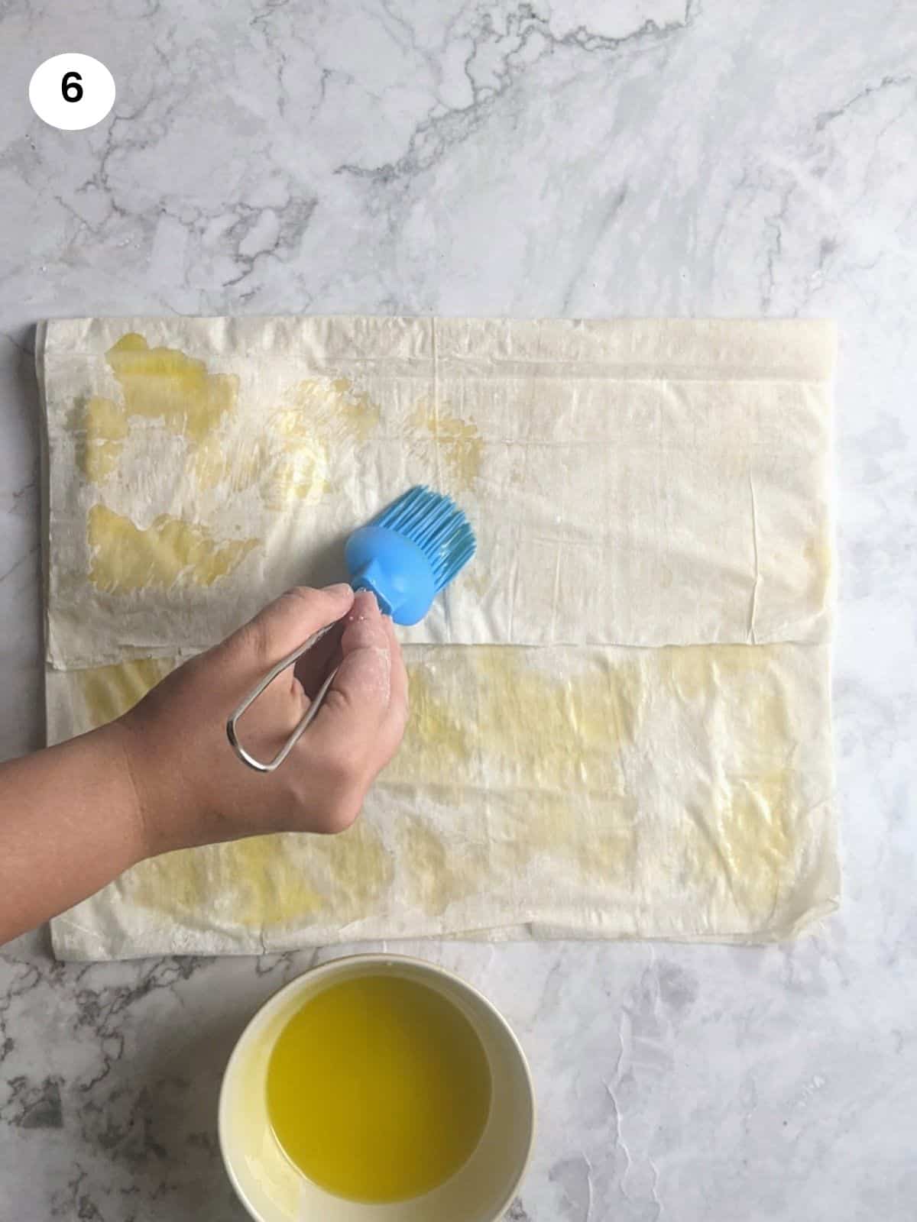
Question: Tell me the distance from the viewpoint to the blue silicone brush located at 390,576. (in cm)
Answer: About 72.9 cm.

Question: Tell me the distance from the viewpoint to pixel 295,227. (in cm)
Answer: About 78.5 cm.

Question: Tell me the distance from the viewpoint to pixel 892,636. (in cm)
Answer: About 78.6 cm.

